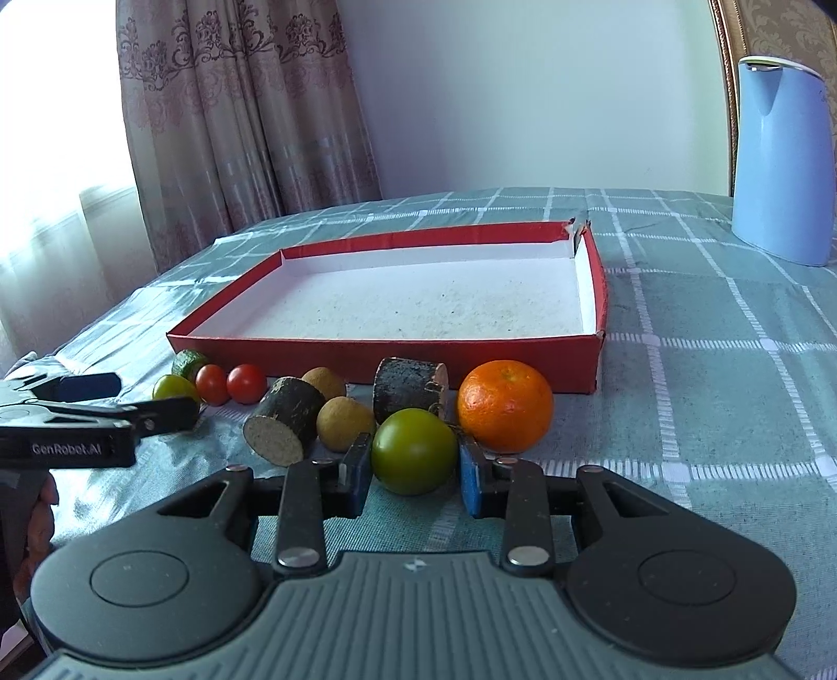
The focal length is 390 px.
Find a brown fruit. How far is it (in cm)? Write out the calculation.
Pixel: (344, 416)
Edge pixels: (319, 437), (366, 406)
Size in the image = sqrt((366 - 319)**2 + (437 - 406)**2) = 56 px
Real size ~ 2.6 cm
Distance = focal length * real size / size in the image = 390 * 2.6 / 56 = 18.1 cm
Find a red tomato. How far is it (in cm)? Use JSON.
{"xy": [245, 383], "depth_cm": 23.4}
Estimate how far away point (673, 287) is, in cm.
26.3
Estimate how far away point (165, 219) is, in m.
0.872
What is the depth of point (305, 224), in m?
0.658
